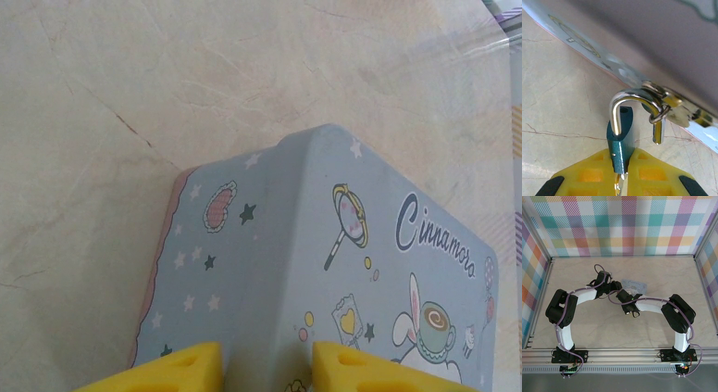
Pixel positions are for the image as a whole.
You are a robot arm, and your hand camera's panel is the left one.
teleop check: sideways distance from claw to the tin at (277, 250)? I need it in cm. 0.3 right
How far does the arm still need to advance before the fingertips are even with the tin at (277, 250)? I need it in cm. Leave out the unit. 1.1
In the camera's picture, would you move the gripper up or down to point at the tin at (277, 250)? up
